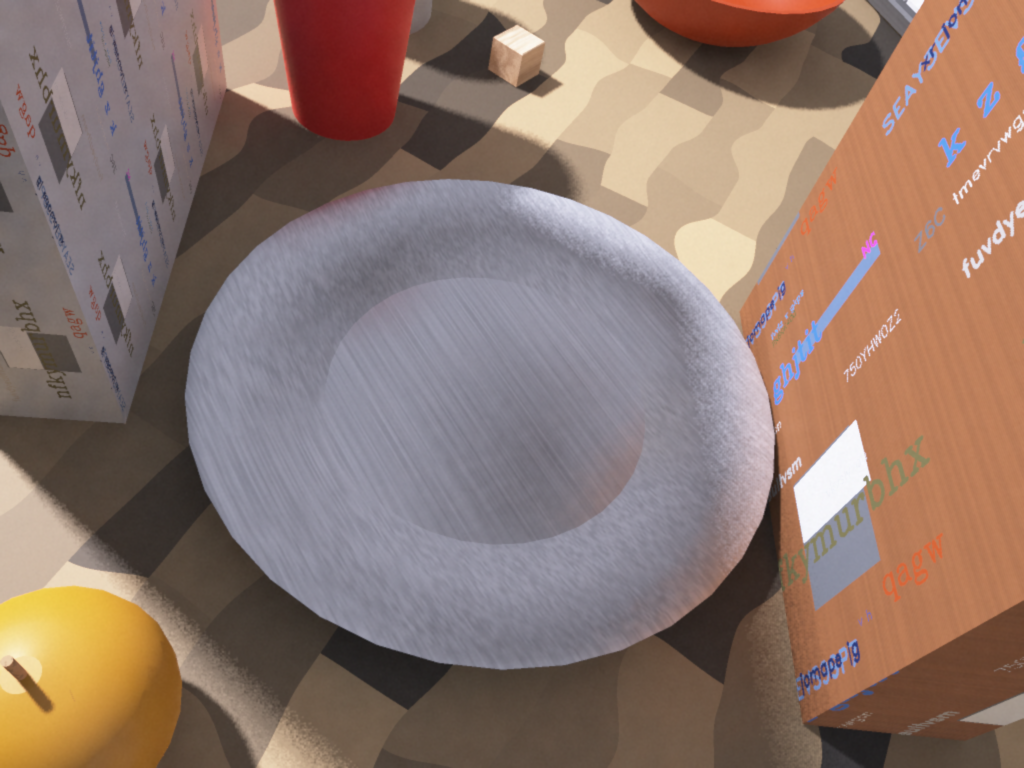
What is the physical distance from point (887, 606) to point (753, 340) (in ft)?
0.484

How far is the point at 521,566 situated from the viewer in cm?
27.5

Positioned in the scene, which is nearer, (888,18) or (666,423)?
(666,423)

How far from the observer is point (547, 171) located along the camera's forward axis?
41.1cm

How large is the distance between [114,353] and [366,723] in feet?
0.477

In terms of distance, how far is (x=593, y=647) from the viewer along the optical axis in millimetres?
251

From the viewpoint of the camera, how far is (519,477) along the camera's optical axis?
0.299 metres

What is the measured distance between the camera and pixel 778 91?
491mm

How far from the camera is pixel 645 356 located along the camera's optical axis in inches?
13.40

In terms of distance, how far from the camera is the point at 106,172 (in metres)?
0.252

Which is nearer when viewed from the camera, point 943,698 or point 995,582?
point 995,582

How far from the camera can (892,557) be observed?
0.755ft

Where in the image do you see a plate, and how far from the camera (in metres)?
(479, 424), 0.310 metres

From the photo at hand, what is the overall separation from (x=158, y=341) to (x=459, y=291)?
12.1 centimetres

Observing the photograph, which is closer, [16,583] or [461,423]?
[16,583]

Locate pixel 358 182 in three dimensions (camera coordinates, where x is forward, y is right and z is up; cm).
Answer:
(38.3, -7.2, 9.5)

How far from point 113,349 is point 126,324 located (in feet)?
0.048

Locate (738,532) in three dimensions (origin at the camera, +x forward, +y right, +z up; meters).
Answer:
(0.285, 0.079, -0.052)
